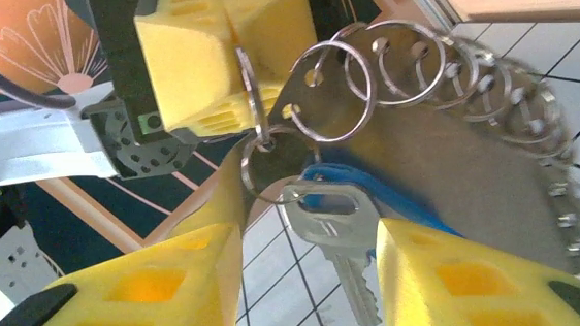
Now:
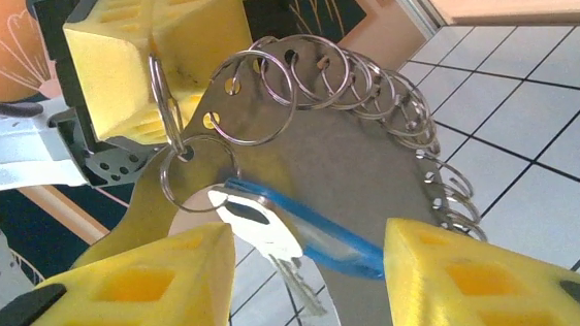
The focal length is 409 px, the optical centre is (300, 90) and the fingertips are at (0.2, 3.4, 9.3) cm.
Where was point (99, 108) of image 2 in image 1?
[171, 99]
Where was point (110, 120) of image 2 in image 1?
[183, 111]
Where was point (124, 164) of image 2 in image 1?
[155, 156]
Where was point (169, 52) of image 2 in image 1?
[250, 44]
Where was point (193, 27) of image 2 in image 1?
[270, 20]
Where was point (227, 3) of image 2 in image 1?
out of view
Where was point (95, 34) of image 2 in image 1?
[172, 26]
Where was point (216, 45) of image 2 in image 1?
[289, 38]
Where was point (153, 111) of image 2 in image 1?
[227, 103]
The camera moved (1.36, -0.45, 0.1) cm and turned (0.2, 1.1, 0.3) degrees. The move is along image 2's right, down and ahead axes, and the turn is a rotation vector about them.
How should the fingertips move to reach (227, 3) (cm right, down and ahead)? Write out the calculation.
Same point in image 1: out of view, so can't triangulate
Estimated depth ≈ 11.7 cm
Right of the camera = (x - centre x) · depth / focal length = (227 - 300) · 11.7 / 409 = -2.1 cm
Down from the camera = (y - centre y) · depth / focal length = (3 - 90) · 11.7 / 409 = -2.5 cm
From the fingertips = (right, down, depth) - fingertips = (-2.1, -2.5, 11.7) - (0.2, 3.4, 9.3) = (-2.3, -5.9, 2.4) cm
Between the fingers? no
